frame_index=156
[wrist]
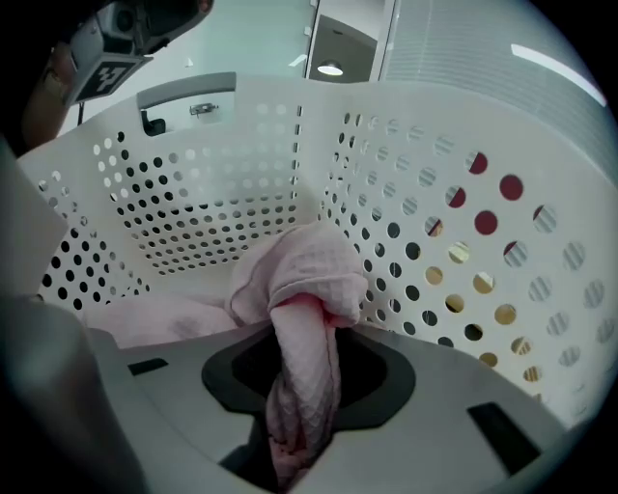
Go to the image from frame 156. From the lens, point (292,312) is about 8 centimetres away.
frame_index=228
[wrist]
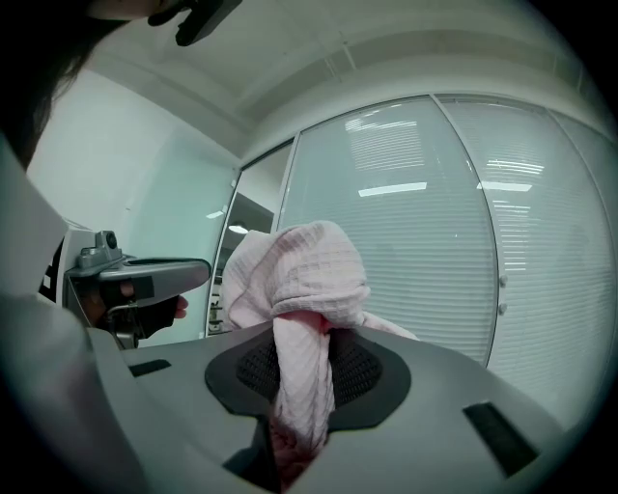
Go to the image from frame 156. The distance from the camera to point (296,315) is 8 centimetres.
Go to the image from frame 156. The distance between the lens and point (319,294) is 8 centimetres.
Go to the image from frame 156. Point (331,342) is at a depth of 8 centimetres.
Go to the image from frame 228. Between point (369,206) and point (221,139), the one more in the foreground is point (369,206).
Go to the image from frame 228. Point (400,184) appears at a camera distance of 56 centimetres.
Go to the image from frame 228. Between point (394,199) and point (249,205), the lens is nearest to point (394,199).
